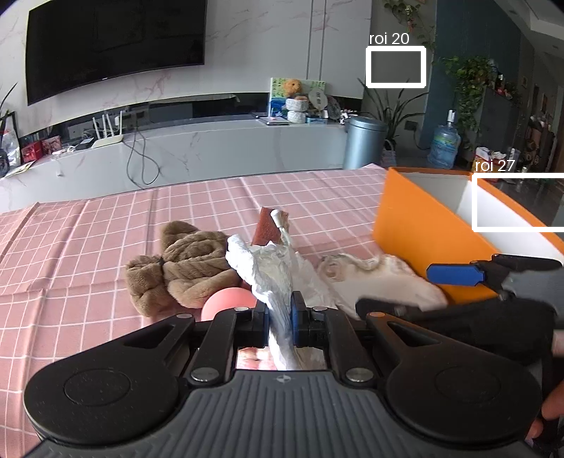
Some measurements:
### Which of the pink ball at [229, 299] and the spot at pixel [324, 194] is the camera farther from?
The spot at pixel [324, 194] sits farther back.

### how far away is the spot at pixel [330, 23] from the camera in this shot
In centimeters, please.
It's about 134.2 centimeters away.

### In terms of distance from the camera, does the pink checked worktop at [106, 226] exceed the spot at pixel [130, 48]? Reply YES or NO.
NO

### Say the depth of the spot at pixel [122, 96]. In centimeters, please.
Looks like 121.8 centimeters.

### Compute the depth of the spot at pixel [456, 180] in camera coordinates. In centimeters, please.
That's 38.1 centimeters.

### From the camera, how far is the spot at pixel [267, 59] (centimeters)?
Its depth is about 139.9 centimeters.

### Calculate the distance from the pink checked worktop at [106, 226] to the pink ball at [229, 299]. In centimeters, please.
About 32.6 centimeters apart.

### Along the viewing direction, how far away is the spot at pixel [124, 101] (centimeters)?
Around 124.2 centimeters.

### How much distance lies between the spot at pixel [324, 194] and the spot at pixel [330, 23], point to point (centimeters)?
roughly 162.6 centimeters

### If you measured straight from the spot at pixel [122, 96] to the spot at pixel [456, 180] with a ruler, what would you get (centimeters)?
Around 170.6 centimeters, point to point.

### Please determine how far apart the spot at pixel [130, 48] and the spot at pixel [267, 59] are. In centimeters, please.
Roughly 85.2 centimeters in a straight line.

